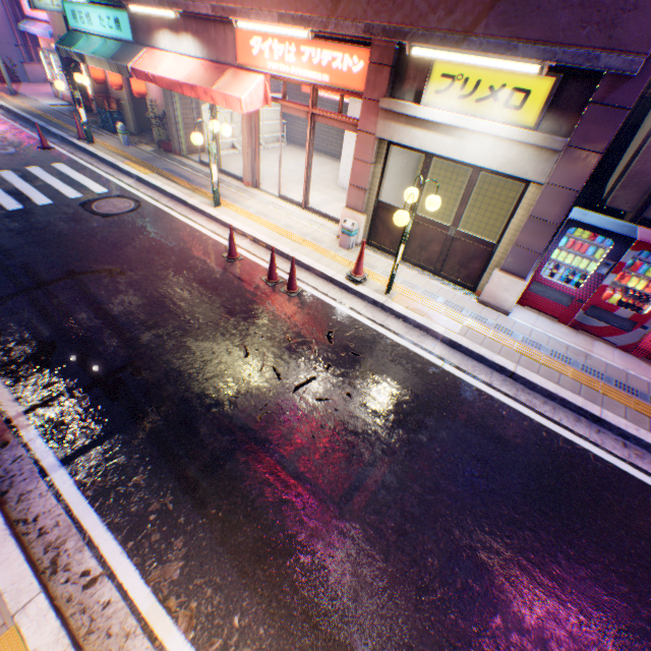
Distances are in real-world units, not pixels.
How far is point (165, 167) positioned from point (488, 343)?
472 inches

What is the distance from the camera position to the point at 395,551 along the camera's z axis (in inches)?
146

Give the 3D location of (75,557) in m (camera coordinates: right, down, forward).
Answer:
(-2.54, 2.37, 3.31)

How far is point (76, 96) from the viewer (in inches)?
455

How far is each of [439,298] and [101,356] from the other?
665 centimetres

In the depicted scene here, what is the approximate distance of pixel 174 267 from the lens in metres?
7.42

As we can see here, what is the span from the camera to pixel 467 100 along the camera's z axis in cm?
582

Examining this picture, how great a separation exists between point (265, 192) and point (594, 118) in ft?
28.2

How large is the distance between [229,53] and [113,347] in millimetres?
8259

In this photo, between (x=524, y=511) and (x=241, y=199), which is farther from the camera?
(x=241, y=199)

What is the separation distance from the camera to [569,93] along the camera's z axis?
5121 millimetres

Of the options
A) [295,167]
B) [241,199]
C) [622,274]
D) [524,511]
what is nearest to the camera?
[524,511]

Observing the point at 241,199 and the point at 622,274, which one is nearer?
the point at 622,274

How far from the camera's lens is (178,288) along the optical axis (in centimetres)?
685

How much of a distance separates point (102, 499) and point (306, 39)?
9185 mm

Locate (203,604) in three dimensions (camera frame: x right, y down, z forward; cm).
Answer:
(-118, 272, 317)

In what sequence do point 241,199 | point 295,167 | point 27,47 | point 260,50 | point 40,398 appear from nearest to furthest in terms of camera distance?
1. point 40,398
2. point 260,50
3. point 241,199
4. point 295,167
5. point 27,47

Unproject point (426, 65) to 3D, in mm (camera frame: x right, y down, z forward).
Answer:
(1894, -4862, 6090)

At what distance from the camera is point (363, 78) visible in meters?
6.80

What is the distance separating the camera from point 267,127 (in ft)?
49.2

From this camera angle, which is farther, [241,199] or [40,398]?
[241,199]

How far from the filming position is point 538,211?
5941 millimetres

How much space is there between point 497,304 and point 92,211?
10.7m
